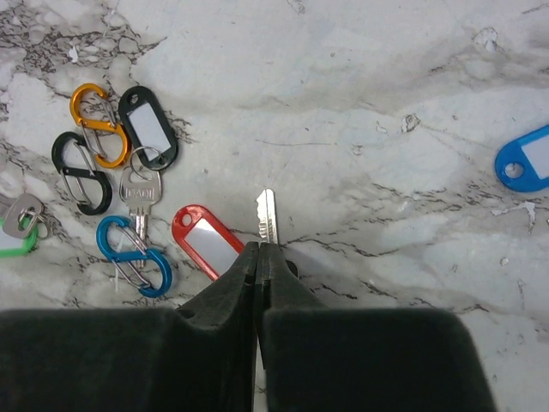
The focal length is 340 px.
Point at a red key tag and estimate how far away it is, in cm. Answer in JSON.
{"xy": [199, 232], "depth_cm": 16.5}
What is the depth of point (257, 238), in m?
0.159
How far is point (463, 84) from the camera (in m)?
0.141
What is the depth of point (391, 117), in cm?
14.7
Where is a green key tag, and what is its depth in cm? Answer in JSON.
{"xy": [12, 246], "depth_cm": 18.9}
